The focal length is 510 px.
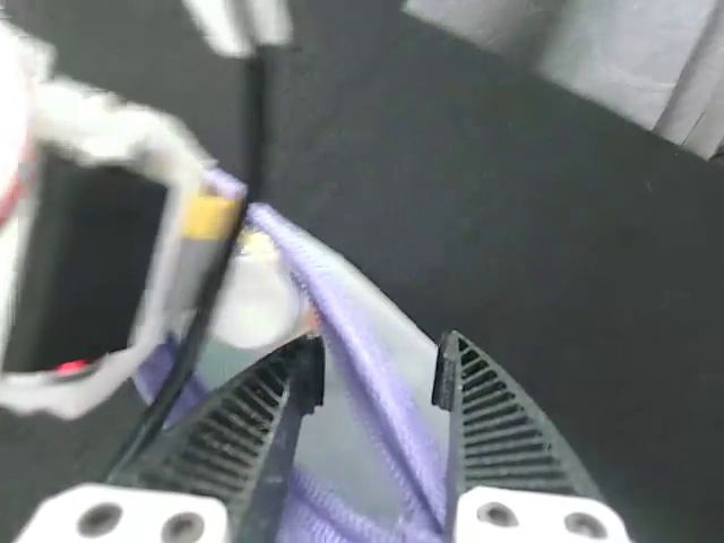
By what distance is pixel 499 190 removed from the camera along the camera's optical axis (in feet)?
1.113

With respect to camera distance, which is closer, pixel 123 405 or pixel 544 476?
pixel 544 476

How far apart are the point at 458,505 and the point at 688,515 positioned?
274 mm

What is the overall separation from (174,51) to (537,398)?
13.76 inches

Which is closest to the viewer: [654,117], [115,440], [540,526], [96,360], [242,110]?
[540,526]

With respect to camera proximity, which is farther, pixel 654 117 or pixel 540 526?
pixel 654 117

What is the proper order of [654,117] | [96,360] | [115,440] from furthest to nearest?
[654,117] > [115,440] > [96,360]

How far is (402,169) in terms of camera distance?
0.347 metres

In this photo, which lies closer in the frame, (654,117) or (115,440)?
(115,440)

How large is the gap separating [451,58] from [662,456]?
0.290 metres

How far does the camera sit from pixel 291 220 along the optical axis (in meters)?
0.338

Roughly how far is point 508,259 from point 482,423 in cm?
23.9

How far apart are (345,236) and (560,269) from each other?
13.6cm

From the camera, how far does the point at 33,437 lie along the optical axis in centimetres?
29.8

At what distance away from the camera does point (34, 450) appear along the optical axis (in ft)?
0.971

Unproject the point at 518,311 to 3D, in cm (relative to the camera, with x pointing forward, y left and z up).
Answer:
(31.3, -9.9, -2.7)

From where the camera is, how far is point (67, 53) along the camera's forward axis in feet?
1.275

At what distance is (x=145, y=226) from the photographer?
0.097 metres

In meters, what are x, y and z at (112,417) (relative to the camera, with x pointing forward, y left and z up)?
(0.300, 0.142, -0.088)

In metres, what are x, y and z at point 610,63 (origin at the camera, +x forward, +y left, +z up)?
(0.480, -0.237, 0.189)

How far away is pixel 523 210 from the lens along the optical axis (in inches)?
13.15

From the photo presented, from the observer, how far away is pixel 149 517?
0.073m

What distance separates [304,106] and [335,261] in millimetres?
120
